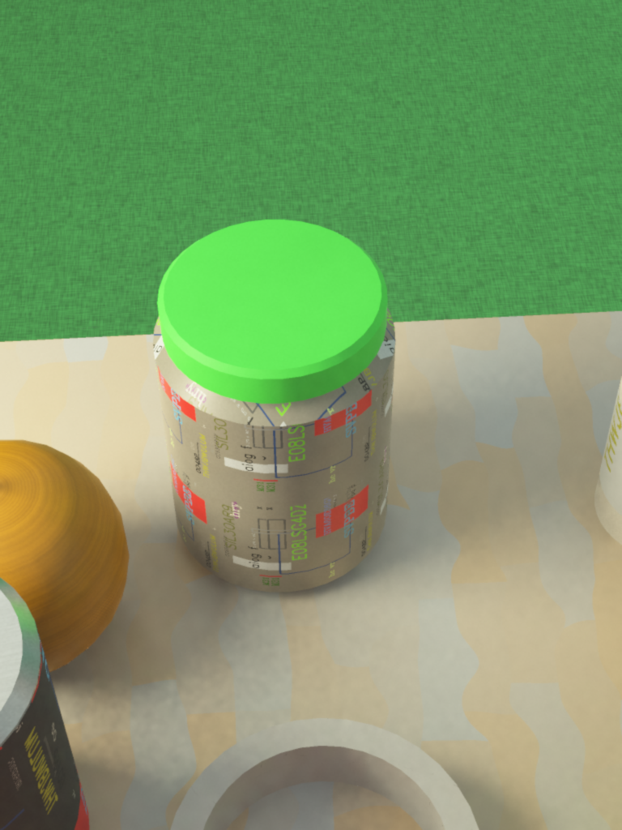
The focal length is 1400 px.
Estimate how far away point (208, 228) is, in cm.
200.2
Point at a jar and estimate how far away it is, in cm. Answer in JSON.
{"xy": [276, 402], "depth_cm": 43.0}
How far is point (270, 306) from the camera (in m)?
0.44
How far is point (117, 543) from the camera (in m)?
0.46
